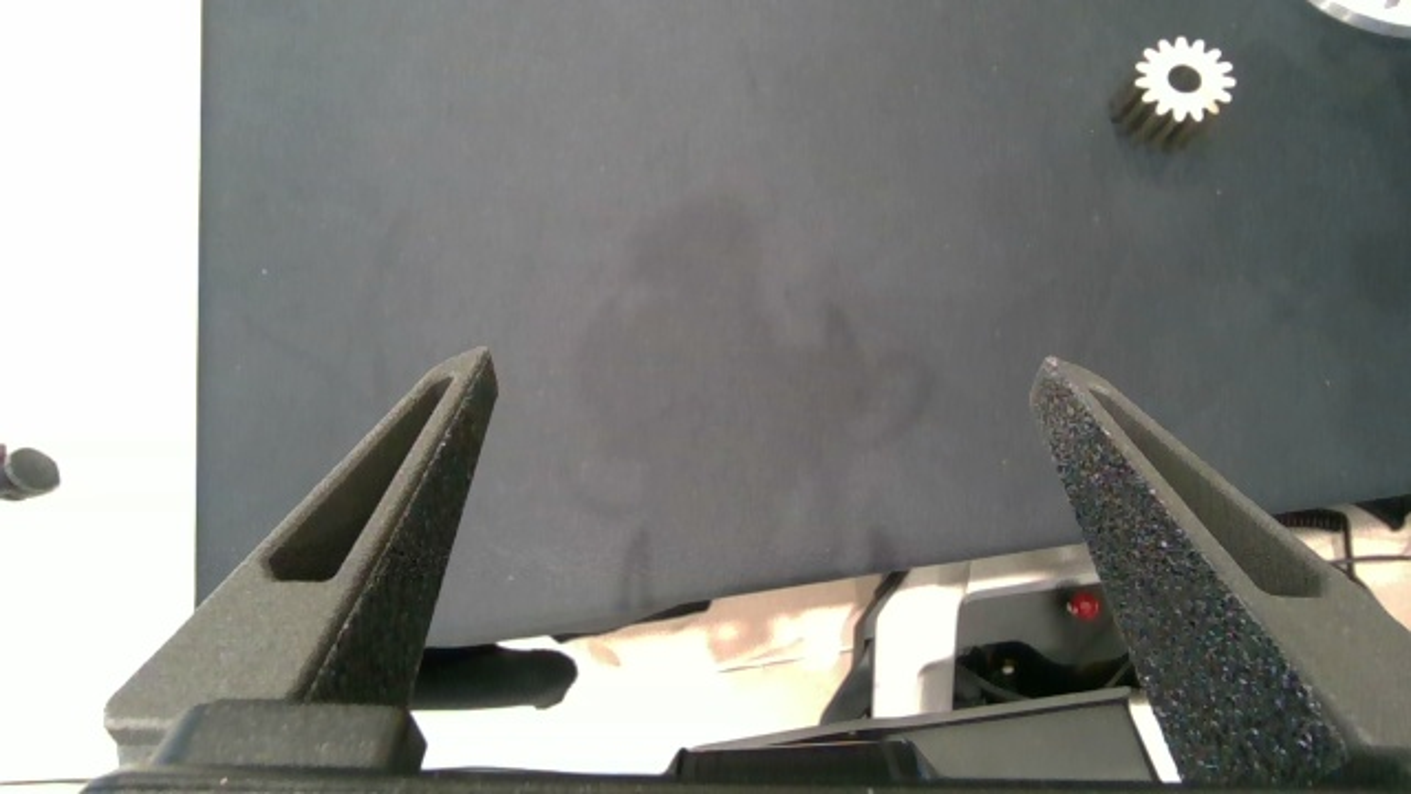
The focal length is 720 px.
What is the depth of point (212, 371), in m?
0.345
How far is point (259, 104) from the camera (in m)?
0.375
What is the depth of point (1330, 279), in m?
0.318
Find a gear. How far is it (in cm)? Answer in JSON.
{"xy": [1173, 98], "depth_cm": 31.5}
